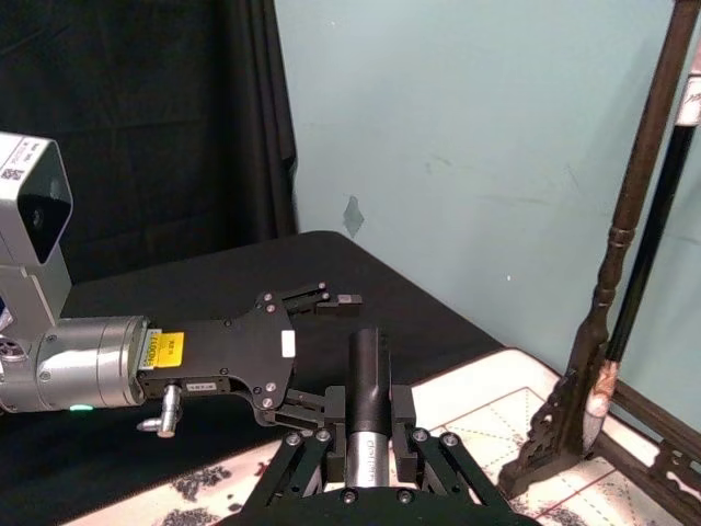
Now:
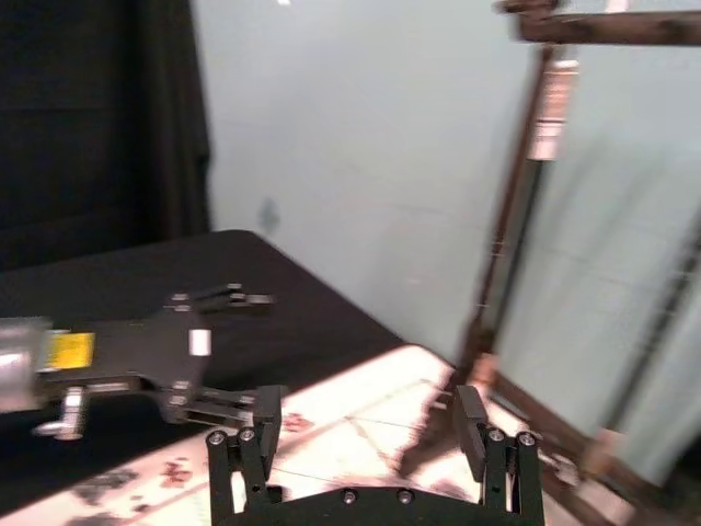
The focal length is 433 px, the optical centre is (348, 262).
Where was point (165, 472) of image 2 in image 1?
[257, 473]
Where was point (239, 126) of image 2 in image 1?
[321, 127]
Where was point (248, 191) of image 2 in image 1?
[331, 191]
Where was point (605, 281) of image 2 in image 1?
out of view
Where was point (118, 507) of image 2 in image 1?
[213, 504]
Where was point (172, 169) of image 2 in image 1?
[259, 174]
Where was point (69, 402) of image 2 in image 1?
[165, 400]
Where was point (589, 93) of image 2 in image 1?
out of view
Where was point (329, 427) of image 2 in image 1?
hidden
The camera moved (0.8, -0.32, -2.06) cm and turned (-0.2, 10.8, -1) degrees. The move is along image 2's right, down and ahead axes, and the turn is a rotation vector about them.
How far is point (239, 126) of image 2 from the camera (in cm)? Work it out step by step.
Match in image 1: (321, 127)
Lens distortion: small
Without the rotation = (321, 127) rotated by (0.2, -10.8, 1) degrees = (239, 120)
Parallax in y = 120 - 126 = -6 px, too small to triangulate
Depth by eye ≈ 76.3 cm
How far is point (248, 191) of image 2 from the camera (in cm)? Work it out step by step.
Match in image 1: (331, 191)
Lens distortion: small
Without the rotation = (331, 191) rotated by (0.2, -10.8, 1) degrees = (249, 187)
Parallax in y = 187 - 191 = -4 px, too small to triangulate
Depth by eye ≈ 78.7 cm
